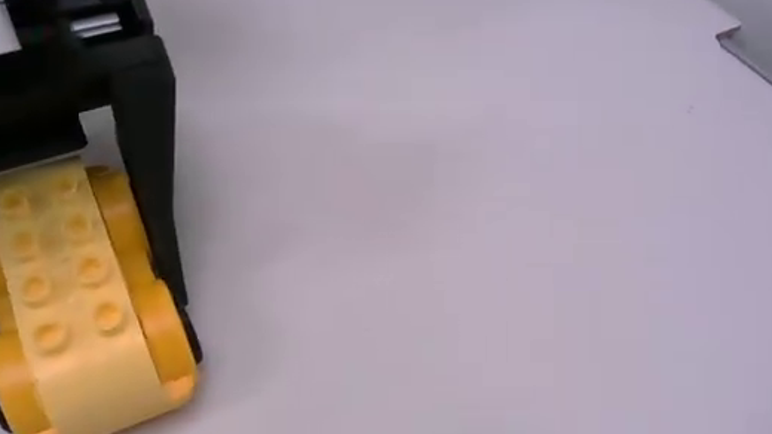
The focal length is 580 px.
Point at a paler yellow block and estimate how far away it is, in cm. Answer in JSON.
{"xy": [89, 357], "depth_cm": 16.3}
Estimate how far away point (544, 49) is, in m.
0.314
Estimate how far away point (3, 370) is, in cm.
16.2
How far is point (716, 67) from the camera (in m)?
0.320
